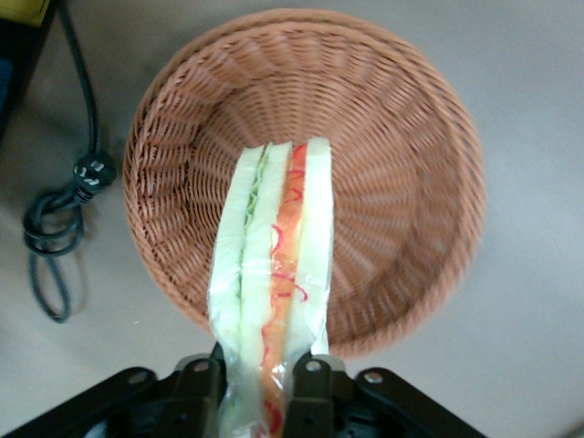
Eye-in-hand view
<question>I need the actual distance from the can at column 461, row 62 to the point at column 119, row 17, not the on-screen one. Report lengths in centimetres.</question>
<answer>not in view</answer>
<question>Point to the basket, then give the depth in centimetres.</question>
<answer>column 401, row 138, 29 cm</answer>
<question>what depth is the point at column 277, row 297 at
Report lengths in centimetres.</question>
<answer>13</answer>
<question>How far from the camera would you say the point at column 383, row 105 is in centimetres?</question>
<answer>29</answer>
